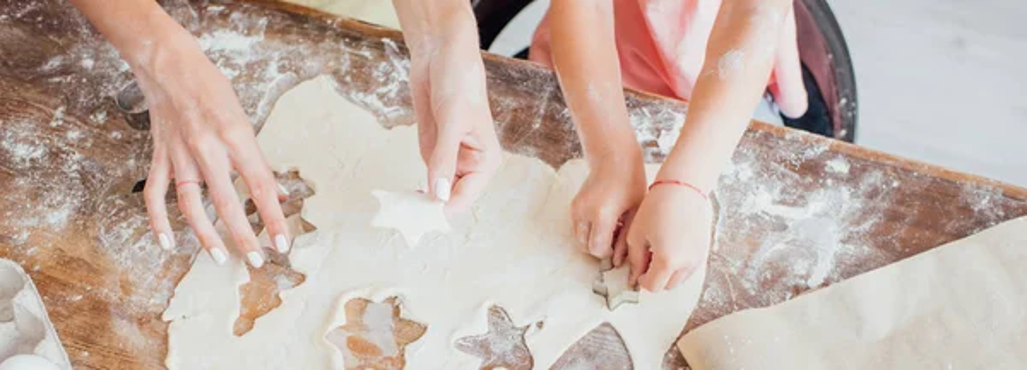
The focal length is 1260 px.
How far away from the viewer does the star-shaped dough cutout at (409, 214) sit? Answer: 39.5 in
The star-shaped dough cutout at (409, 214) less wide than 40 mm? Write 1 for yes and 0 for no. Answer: 0
